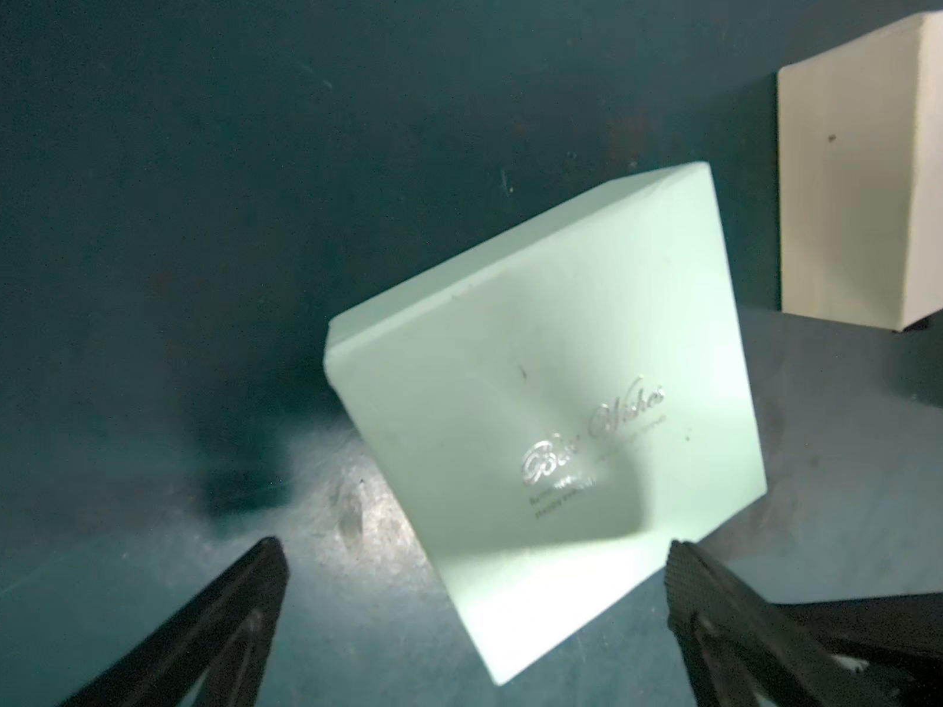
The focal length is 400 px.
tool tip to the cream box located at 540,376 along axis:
0.009m
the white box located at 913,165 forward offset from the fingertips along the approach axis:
0.053m
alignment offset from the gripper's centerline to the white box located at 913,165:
0.117m to the right / 0.080m up
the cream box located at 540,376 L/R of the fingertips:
right
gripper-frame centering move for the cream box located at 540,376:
0.013m to the right / 0.045m up
